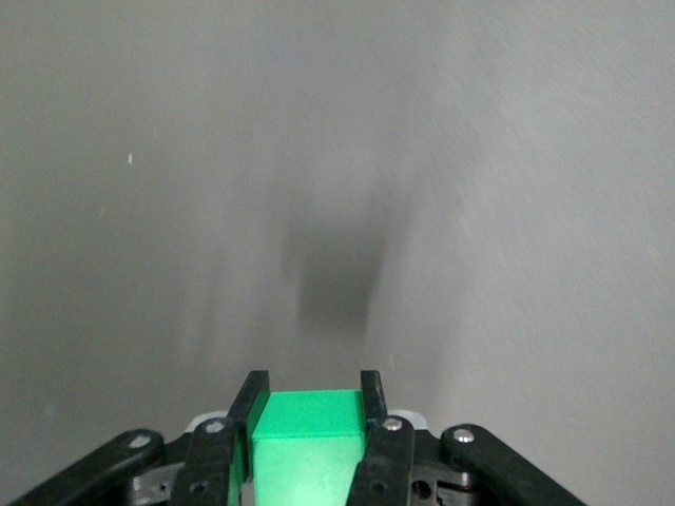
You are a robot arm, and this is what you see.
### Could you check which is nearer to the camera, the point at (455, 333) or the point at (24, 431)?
the point at (455, 333)

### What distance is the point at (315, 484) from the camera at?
12.7cm

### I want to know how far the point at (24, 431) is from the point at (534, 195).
31.5cm

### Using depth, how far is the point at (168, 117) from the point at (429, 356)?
18.2cm

